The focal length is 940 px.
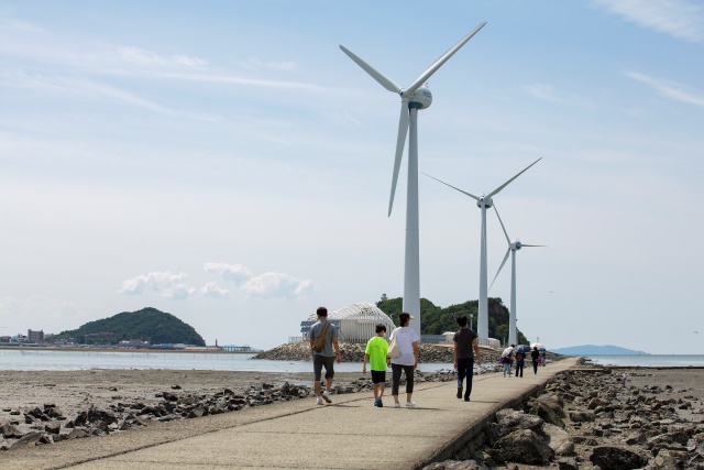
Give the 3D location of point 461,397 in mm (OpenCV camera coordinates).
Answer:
(2318, 3448, 19812)

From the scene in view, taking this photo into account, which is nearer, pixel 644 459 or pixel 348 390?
pixel 644 459

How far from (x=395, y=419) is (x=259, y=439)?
137 inches

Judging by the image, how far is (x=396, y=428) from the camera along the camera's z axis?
43.6ft

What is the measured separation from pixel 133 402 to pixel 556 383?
16.4 meters

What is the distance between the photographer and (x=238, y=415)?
16281mm

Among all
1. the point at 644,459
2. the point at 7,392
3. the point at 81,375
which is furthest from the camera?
the point at 81,375

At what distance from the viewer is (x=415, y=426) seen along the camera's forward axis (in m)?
13.6

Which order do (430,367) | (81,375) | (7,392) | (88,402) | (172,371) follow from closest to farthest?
(88,402)
(7,392)
(81,375)
(172,371)
(430,367)

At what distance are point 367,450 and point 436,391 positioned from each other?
43.3 ft

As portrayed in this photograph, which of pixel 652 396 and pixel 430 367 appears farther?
pixel 430 367

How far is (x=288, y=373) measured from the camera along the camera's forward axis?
2105 inches

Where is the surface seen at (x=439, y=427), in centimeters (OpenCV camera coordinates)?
(125, 276, 1342)

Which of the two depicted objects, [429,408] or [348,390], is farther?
[348,390]

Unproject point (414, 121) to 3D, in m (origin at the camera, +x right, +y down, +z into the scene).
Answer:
(4.62, -8.43, 69.56)

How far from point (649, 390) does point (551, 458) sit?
2703 centimetres

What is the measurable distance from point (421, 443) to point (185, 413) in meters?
7.88

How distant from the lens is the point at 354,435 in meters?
12.4

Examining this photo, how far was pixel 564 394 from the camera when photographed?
29984mm

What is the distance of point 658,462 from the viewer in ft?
42.1

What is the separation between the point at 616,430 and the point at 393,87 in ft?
171

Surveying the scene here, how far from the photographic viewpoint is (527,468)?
42.6 feet

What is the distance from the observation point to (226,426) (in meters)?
13.8
